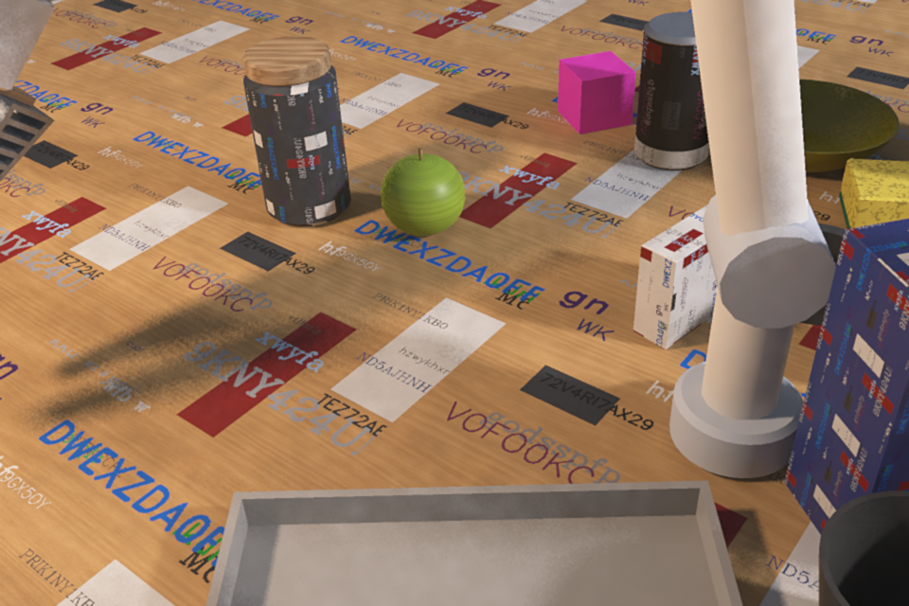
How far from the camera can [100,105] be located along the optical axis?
39.73 inches

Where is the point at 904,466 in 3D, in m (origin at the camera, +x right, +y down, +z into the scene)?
(0.216, 0.078, 0.462)

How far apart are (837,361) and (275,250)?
0.452m

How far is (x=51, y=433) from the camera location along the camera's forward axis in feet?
2.013

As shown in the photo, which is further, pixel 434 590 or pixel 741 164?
pixel 434 590

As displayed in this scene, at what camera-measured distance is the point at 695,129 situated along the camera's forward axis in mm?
825

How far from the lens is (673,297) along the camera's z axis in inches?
24.81

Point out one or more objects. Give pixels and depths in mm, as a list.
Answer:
- jar (297,130): 742 mm
- can (670,97): 808 mm

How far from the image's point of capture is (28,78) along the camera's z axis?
3.527 feet

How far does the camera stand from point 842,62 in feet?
3.359

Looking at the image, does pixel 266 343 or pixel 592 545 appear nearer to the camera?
pixel 592 545

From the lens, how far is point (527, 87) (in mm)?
1003

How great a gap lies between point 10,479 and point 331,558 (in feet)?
0.699

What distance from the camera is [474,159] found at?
2.896 ft

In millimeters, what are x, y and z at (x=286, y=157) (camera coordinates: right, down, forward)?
(-132, -114, 756)

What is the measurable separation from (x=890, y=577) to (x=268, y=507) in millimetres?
321

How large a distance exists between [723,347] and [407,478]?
0.197 metres
